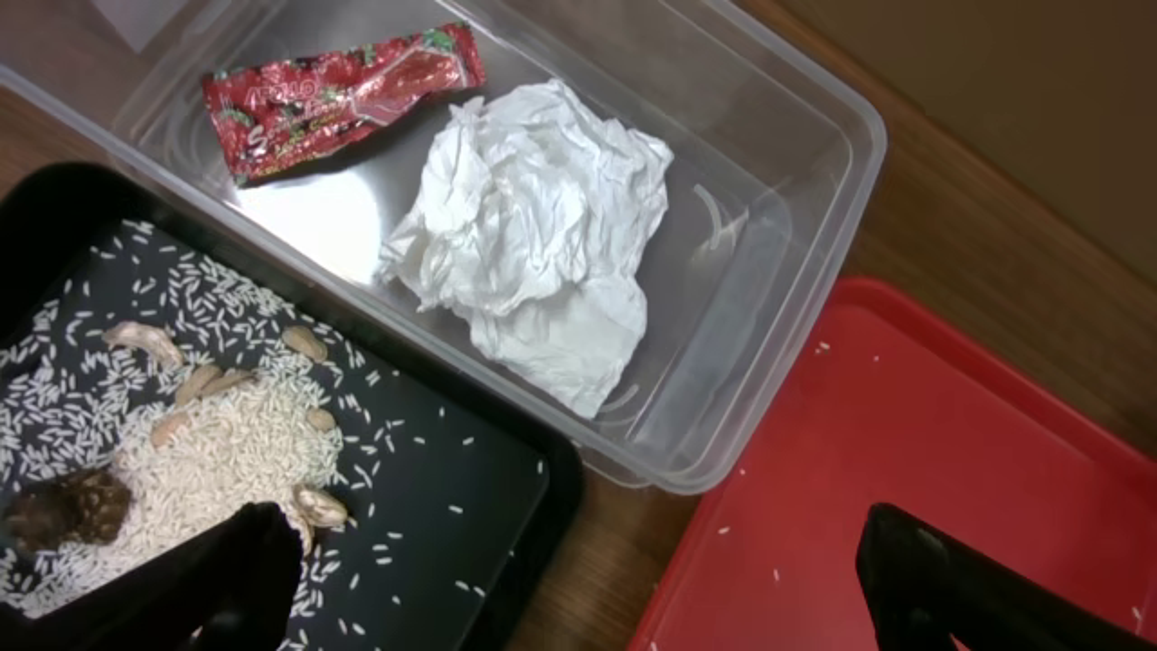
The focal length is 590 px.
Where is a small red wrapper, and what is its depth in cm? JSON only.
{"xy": [295, 107], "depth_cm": 29.1}
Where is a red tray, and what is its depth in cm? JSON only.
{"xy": [906, 424], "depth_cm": 34.1}
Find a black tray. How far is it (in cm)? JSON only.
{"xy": [65, 208], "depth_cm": 25.7}
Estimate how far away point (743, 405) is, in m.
0.22
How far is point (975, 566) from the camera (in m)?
0.07
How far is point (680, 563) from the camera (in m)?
0.30
